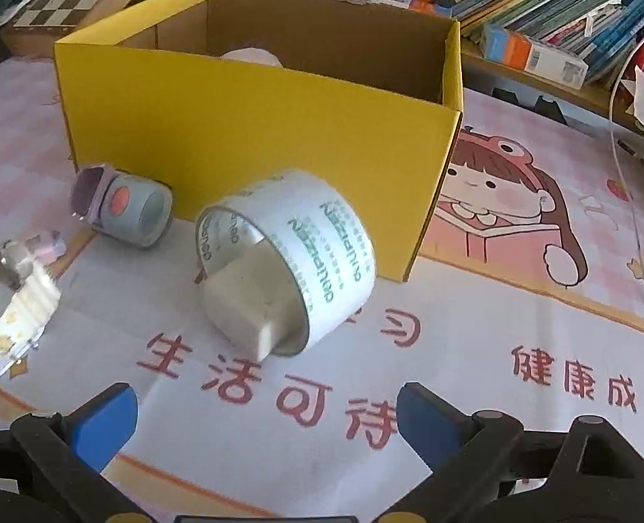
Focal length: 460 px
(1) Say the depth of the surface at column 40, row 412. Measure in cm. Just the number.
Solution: 19.0
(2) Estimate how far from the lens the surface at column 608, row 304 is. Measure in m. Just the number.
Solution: 0.306
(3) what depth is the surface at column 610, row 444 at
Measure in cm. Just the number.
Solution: 7.4
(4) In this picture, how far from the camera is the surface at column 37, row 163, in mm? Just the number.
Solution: 330
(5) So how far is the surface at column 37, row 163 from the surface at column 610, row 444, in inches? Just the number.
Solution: 16.0
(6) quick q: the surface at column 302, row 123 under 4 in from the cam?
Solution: Nope
